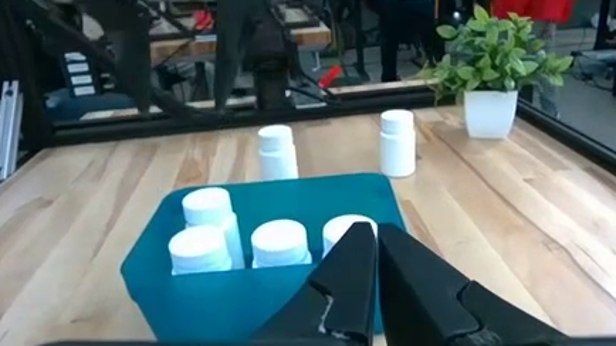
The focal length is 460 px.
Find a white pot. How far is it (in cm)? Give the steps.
Location: (488, 105)
Edges: (466, 114), (514, 114)
Apparent size = 514 - 466 = 48 px
True size ≈ 6.1 cm
Distance from the camera = focal length · true size / apparent size = 460 · 6.1 / 48 = 58.5 cm
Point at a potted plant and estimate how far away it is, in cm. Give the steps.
Location: (498, 60)
Edges: (456, 96), (532, 26)
Apparent size = √((532 - 456)² + (96 - 26)²) = 103 px
True size ≈ 12.6 cm
Distance from the camera = focal length · true size / apparent size = 460 · 12.6 / 103 = 56.3 cm
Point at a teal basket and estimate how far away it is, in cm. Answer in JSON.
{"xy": [210, 307], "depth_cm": 28.7}
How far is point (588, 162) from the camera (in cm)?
54.0
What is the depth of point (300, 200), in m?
0.396
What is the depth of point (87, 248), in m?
0.439
